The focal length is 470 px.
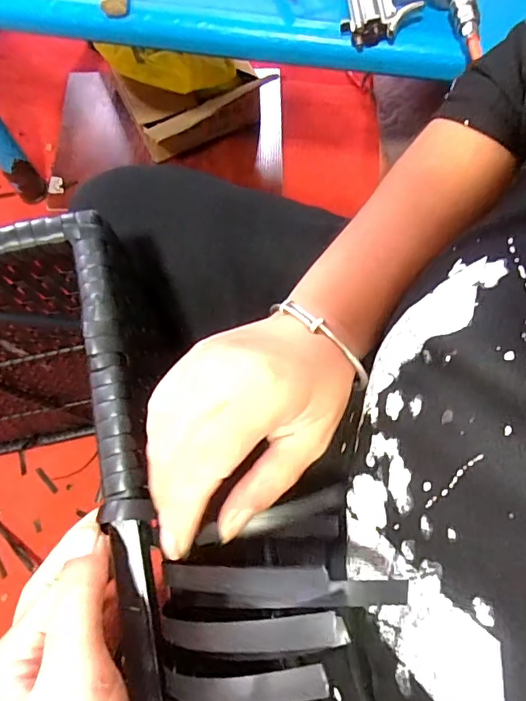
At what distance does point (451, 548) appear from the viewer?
0.174 meters

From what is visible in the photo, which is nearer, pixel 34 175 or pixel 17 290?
pixel 17 290

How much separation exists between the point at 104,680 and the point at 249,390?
11.4 centimetres

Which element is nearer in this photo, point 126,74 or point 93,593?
point 93,593

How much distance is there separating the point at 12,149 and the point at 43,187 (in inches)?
6.72

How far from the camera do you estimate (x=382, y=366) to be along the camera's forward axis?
9.37 inches

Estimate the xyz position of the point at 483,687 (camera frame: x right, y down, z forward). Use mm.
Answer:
(69, 104, 151)

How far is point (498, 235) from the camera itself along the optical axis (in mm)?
204

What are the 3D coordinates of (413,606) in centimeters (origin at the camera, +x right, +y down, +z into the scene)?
(5.8, 9.7, 18.4)

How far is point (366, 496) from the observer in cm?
22.8

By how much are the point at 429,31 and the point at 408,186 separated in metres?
0.321

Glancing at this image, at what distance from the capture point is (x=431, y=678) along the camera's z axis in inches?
6.67

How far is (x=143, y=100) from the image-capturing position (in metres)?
0.936

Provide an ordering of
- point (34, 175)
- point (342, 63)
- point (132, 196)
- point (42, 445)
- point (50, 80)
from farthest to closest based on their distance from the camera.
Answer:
1. point (50, 80)
2. point (34, 175)
3. point (42, 445)
4. point (342, 63)
5. point (132, 196)

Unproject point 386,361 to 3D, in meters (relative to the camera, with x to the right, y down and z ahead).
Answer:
(0.062, 0.005, 0.236)

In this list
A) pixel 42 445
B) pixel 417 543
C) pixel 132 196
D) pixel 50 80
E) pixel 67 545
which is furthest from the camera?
pixel 50 80

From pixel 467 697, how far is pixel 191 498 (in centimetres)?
11.4

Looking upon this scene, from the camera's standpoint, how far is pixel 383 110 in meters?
0.905

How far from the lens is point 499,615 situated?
152 mm

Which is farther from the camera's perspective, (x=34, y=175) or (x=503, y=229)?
(x=34, y=175)

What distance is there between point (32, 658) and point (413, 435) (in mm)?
179

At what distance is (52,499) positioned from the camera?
2.765 feet

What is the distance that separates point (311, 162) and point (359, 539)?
3.192 feet
